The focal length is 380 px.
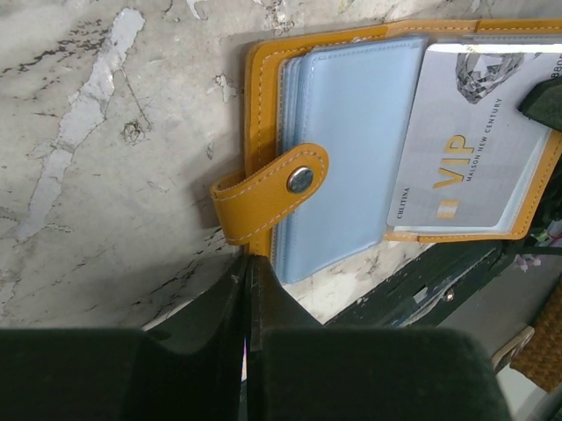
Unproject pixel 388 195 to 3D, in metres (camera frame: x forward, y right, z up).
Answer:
(0.170, 0.047, 0.007)

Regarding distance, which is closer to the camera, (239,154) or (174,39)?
(174,39)

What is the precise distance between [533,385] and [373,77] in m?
1.06

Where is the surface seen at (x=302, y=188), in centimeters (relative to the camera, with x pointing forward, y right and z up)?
(12.2, 0.7, 0.7)

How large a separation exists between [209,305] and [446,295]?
0.29m

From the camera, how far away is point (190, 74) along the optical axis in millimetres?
103

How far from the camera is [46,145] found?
0.09 meters

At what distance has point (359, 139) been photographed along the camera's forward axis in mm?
140

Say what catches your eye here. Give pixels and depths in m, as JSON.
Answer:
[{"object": "strap", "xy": [270, 194], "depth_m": 0.117}]

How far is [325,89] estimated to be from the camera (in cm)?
11.9

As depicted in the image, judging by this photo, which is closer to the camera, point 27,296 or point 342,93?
point 27,296

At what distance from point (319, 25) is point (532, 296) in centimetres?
65.3

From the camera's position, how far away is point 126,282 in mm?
121

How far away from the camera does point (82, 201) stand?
100 mm

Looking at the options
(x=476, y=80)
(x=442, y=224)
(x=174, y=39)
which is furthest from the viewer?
(x=442, y=224)

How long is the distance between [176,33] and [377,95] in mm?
72

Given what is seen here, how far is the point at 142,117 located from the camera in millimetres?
100

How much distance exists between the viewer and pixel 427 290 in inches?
11.80
